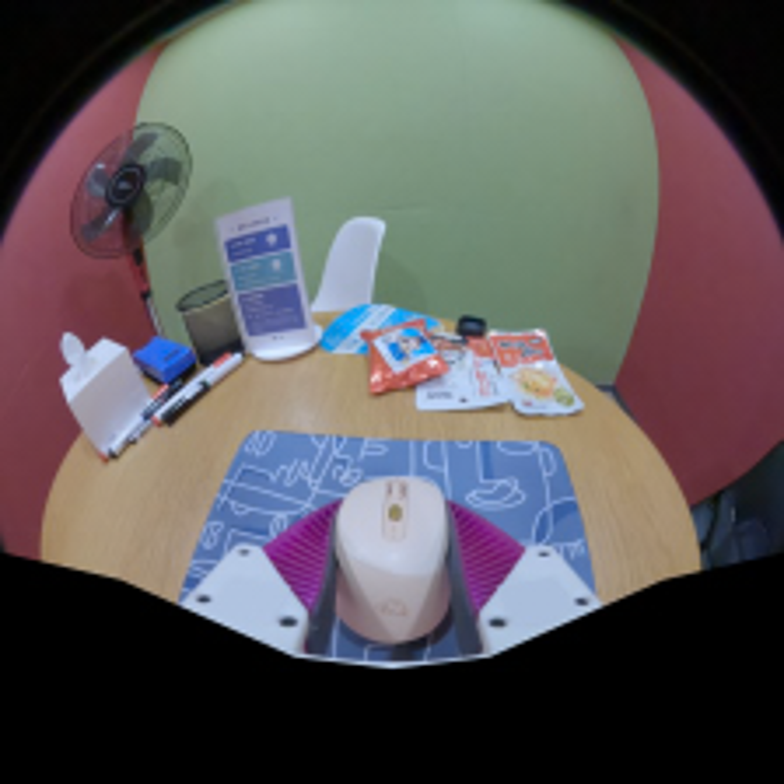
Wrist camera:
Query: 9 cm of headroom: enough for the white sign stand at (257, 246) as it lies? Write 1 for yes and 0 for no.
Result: 0
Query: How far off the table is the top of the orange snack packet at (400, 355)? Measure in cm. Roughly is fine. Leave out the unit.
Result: 3
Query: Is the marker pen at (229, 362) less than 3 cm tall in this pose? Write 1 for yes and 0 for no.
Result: 1
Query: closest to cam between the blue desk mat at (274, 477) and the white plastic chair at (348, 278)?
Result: blue desk mat
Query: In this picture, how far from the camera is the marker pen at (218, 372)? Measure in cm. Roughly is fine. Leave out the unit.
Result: 35
